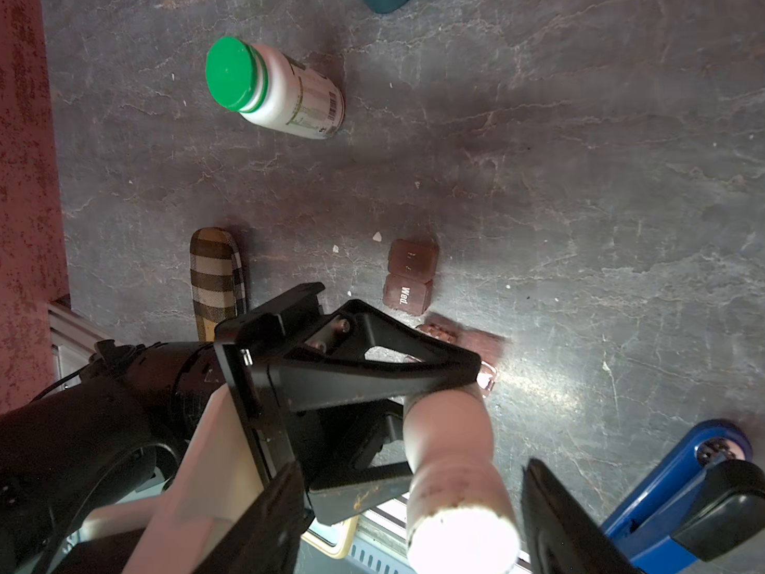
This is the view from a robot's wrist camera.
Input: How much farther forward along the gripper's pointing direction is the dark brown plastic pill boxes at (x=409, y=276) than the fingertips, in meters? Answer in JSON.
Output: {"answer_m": 0.211}
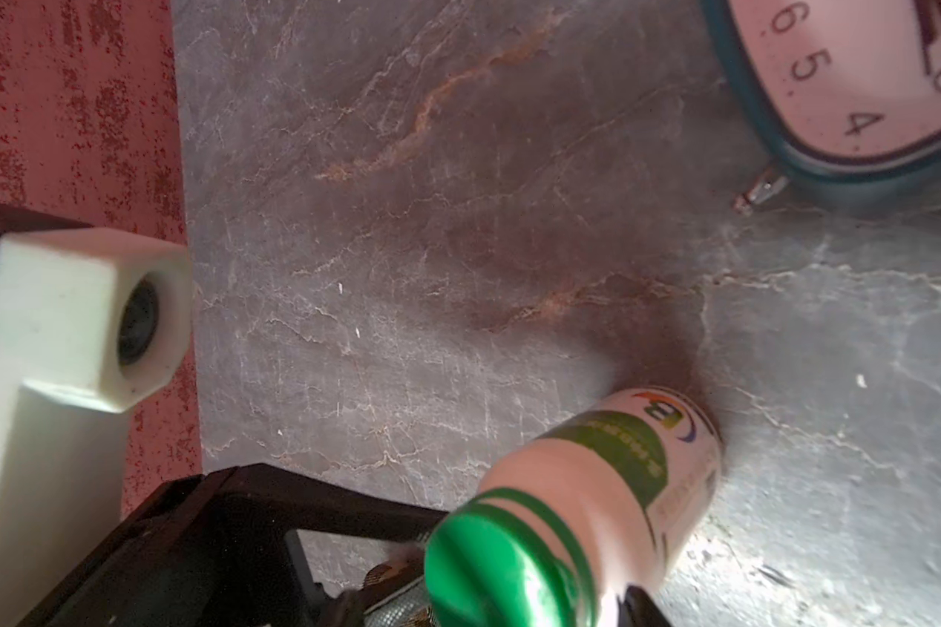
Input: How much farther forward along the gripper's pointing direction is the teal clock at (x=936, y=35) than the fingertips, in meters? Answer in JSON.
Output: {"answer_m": 0.049}
